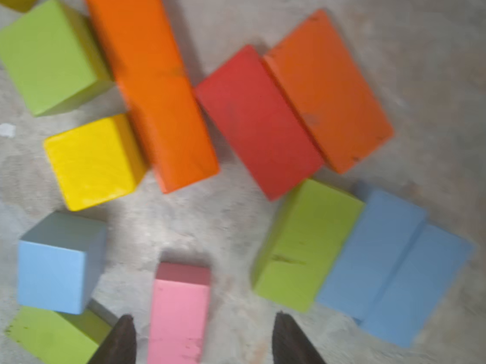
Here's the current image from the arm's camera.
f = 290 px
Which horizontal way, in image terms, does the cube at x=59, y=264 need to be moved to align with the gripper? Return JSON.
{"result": "right"}

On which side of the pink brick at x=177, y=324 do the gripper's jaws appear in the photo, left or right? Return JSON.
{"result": "right"}

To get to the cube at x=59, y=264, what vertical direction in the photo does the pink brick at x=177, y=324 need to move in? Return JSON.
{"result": "up"}

